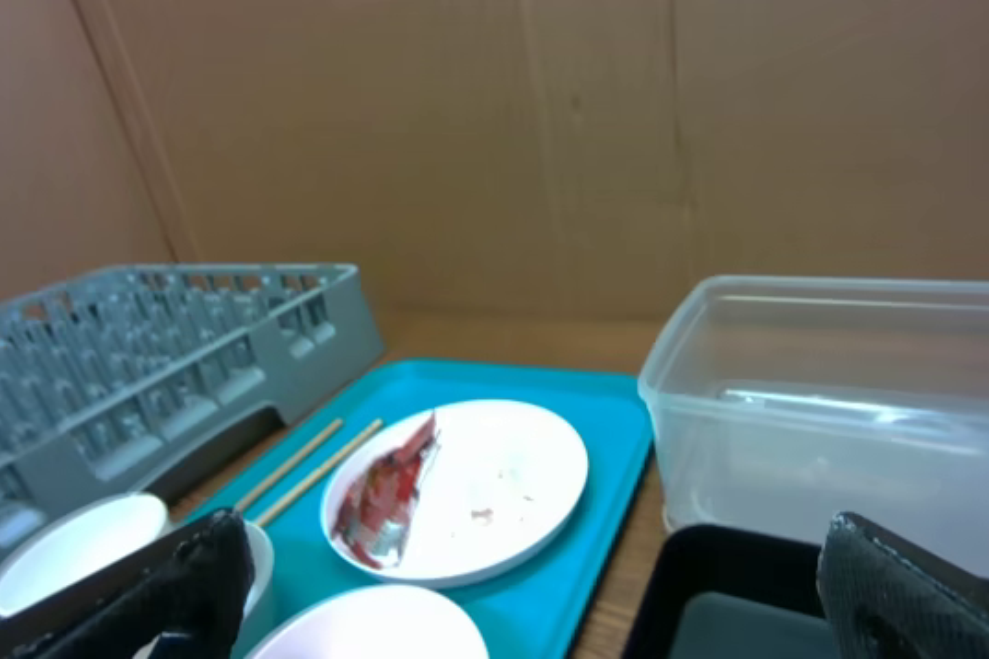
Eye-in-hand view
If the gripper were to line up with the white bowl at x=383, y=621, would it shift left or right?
left
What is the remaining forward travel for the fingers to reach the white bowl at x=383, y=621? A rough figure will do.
around 6 in
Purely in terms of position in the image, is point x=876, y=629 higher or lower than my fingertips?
lower
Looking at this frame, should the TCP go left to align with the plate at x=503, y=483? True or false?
true
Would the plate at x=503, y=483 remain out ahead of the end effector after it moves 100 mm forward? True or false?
true
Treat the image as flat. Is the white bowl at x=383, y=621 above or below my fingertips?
below
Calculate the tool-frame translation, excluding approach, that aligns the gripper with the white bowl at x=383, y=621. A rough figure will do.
left by 3 in, then down by 8 in
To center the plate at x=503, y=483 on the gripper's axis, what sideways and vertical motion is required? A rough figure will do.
left by 1 in, then down by 8 in
